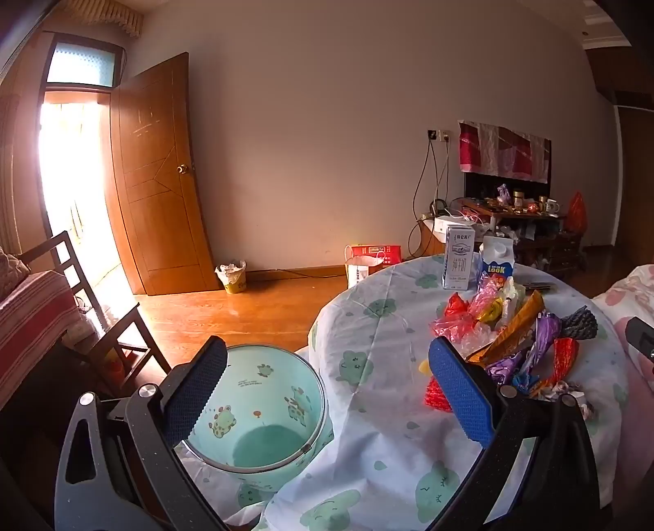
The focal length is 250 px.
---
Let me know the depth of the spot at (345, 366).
It's 31.6 cm away.

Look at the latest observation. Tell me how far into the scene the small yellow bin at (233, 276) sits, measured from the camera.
It's about 174.2 cm away.

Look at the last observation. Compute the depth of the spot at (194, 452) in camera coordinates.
Somewhere near 20.6 cm.

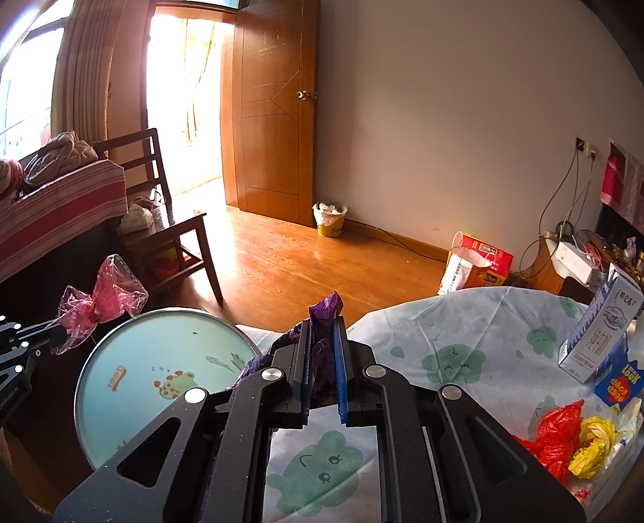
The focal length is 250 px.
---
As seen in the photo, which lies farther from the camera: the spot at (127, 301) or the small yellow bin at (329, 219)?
The small yellow bin at (329, 219) is the farther one.

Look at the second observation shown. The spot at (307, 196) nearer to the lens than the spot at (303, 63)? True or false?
False

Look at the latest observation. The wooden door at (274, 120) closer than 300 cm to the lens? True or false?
True

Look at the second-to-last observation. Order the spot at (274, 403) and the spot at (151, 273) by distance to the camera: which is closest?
The spot at (274, 403), it seems.

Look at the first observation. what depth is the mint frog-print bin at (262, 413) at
I'd estimate 44.8 cm.

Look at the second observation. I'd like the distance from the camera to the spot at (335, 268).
Depth: 142.1 cm.

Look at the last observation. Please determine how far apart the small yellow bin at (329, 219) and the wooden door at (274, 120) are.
83.3 cm or so.

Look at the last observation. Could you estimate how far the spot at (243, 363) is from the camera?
Close to 25.6 cm.

